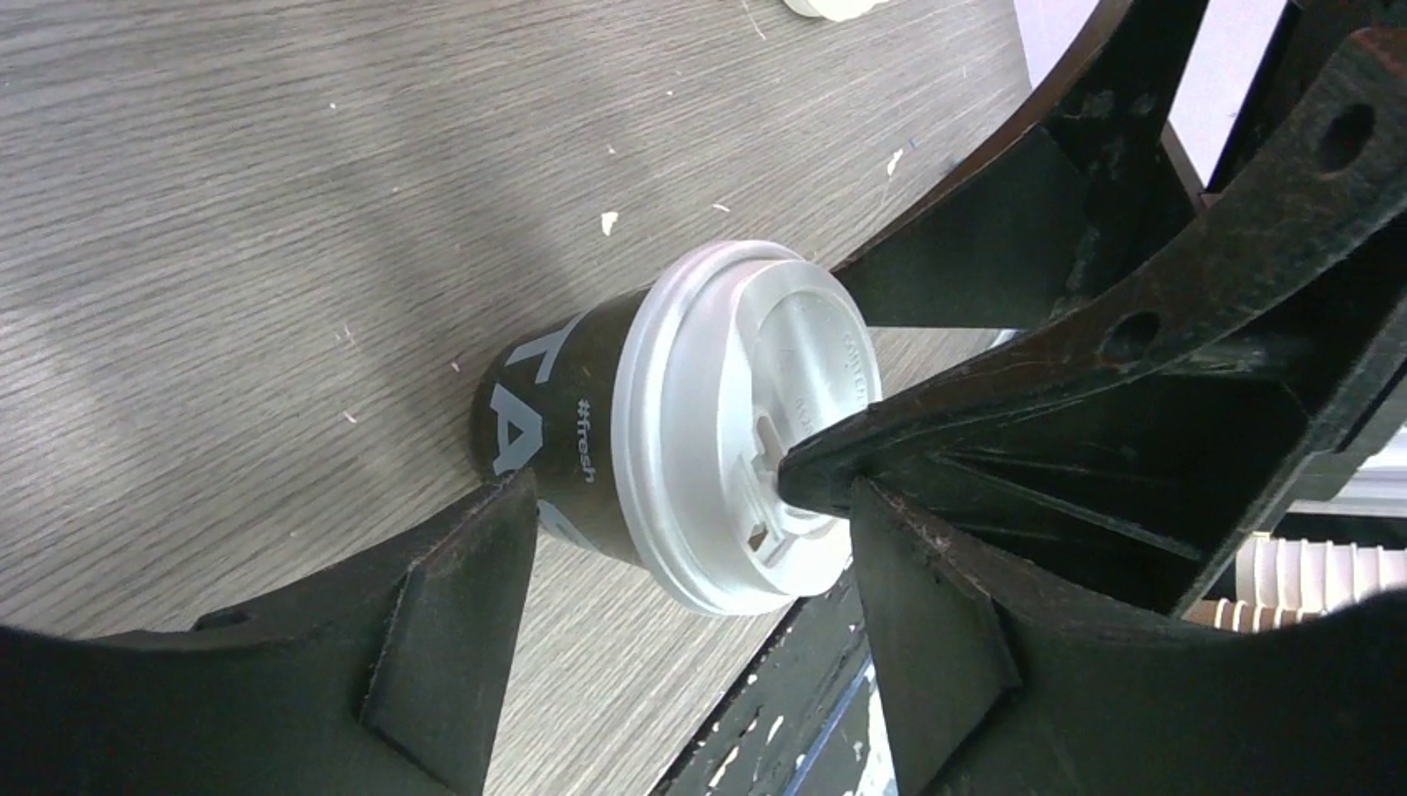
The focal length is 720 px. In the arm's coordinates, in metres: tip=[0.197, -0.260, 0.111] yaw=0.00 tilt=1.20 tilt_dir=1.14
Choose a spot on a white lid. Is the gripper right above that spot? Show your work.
White lid: at (749, 368)
Spot straight below the gripper: (691, 488)
Error right in the picture ≈ 0.005 m
Error up in the picture ≈ 0.025 m
Picture right, in the arm's axes = (cos(yaw), sin(yaw)) = (cos(0.00), sin(0.00)) = (1.000, 0.000)
Picture up, in the arm's axes = (-sin(yaw), cos(yaw)) = (0.000, 1.000)
Move = error right × picture right + error up × picture up = 0.005 × (1.000, 0.000) + 0.025 × (0.000, 1.000) = (0.005, 0.025) m
Goal = tip + move = (0.197, -0.260) + (0.005, 0.025) = (0.202, -0.235) m
Length of the move = √(0.005² + 0.025²) = 0.025 m
Lined up (within 0.02 m)? 0.025 ≥ 0.02, so no
